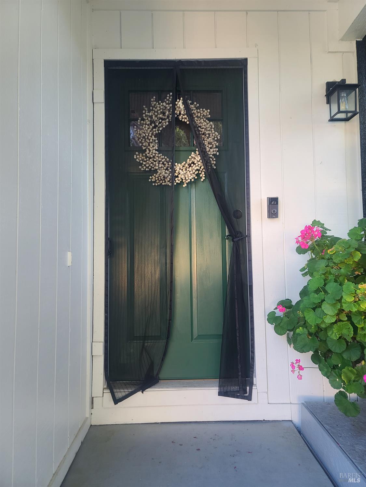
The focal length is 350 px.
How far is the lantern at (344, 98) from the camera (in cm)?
212.8
